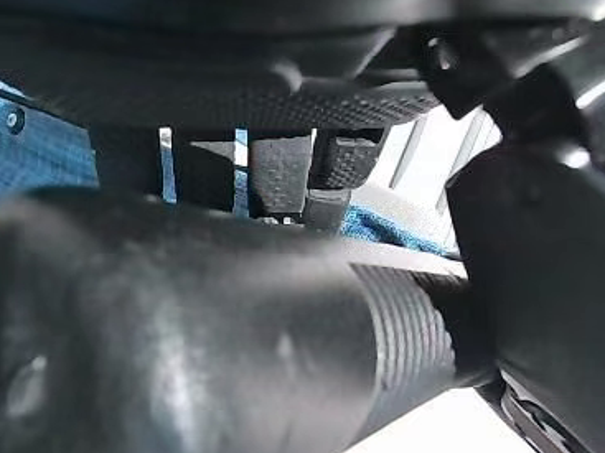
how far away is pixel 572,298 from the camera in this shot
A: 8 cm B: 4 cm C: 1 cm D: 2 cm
A
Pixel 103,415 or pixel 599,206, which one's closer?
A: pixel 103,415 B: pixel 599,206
A
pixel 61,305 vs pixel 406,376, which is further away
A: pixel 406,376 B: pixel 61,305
A
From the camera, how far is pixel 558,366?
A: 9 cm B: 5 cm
A
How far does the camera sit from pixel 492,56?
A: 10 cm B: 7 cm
B
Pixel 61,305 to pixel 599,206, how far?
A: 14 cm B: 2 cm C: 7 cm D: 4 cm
C
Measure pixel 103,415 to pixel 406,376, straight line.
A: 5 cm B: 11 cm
A
